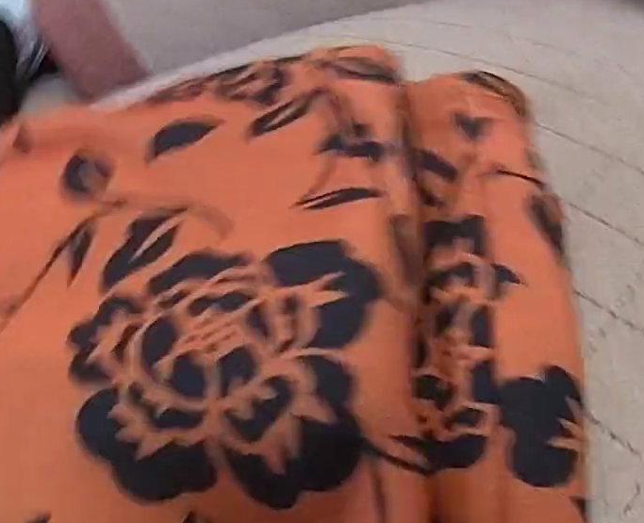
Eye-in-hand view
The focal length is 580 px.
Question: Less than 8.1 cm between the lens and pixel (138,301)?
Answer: no

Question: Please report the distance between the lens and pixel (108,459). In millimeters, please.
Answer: approx. 94 mm

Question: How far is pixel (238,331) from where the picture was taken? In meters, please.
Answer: approx. 0.098 m

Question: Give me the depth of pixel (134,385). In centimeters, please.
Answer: approx. 9.8 cm

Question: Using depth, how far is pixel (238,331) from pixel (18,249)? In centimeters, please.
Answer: approx. 7.2 cm

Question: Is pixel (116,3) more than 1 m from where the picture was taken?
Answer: no

